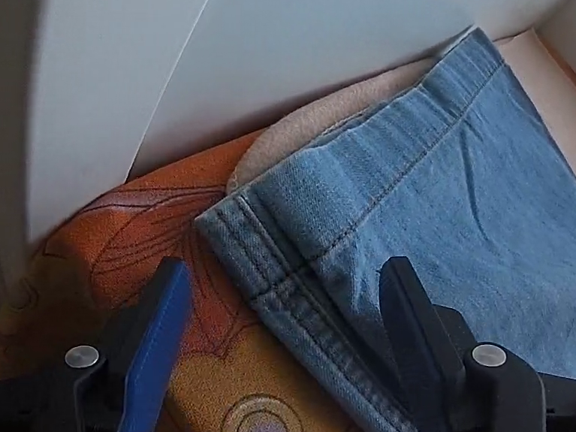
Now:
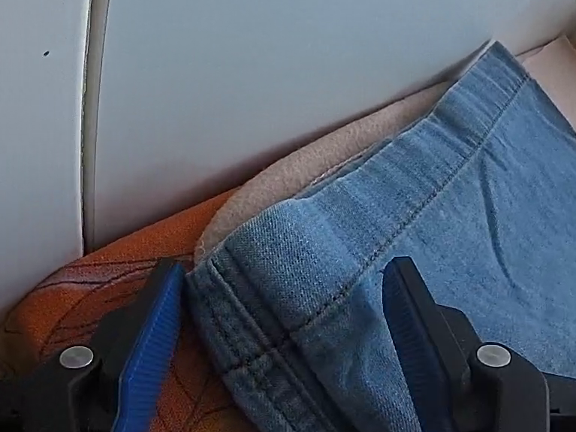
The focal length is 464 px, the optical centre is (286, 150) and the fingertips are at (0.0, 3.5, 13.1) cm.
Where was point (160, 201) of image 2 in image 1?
[201, 133]
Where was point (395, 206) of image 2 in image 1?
[394, 158]
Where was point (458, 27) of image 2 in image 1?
[446, 11]
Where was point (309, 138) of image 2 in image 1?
[319, 93]
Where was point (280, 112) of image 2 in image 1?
[303, 66]
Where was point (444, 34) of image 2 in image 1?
[434, 15]
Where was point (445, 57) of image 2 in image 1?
[433, 36]
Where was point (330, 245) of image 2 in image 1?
[342, 187]
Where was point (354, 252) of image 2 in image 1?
[363, 193]
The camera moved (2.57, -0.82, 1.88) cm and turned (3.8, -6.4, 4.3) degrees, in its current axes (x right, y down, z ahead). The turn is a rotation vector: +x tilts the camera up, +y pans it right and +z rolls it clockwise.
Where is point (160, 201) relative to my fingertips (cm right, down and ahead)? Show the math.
Same point in image 1: (201, 133)
Lens distortion: small
Corrected for the turn = (201, 133) rotated by (-3.8, 6.4, -4.3) degrees = (254, 168)
Shift in x = 254 - 160 = 94 px
Pixels from centre = 254 - 286 = -32 px
Depth = (focal length * move right - pixels from centre * move ahead) / shift = (464 * 2.57 - (-32) * 1.88) / 94 = (1192.48 - (-60.16)) / 94 = 1252.64 / 94 = 13.3 cm
Right of the camera = (x - centre x) * depth / focal length = (160 - 286) * 13.3 / 464 = -3.6 cm
Down from the camera = (y - centre y) * depth / focal length = (201 - 150) * 13.3 / 464 = 1.5 cm
Offset = (right, down, depth) - fingertips = (-3.6, 1.5, 13.3) - (0.0, 3.5, 13.1) = (-3.6, -2.0, 0.2) cm
Would closing now pinch that exact spot? no
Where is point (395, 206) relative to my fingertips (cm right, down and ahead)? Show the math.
Same point in image 1: (394, 158)
Lens distortion: small
Corrected for the turn = (394, 158) rotated by (-3.8, 6.4, -4.3) degrees = (452, 179)
Shift in x = 452 - 395 = 57 px
Pixels from centre = 452 - 286 = 166 px
Depth = (focal length * move right - pixels from centre * move ahead) / shift = (464 * 2.57 - 166 * 1.88) / 57 = (1192.48 - 312.08) / 57 = 880.4 / 57 = 15.4 cm
Right of the camera = (x - centre x) * depth / focal length = (395 - 286) * 15.4 / 464 = 3.6 cm
Down from the camera = (y - centre y) * depth / focal length = (206 - 150) * 15.4 / 464 = 1.9 cm
Offset = (right, down, depth) - fingertips = (3.6, 1.9, 15.4) - (0.0, 3.5, 13.1) = (3.6, -1.6, 2.3) cm
Would closing now pinch that exact spot? no
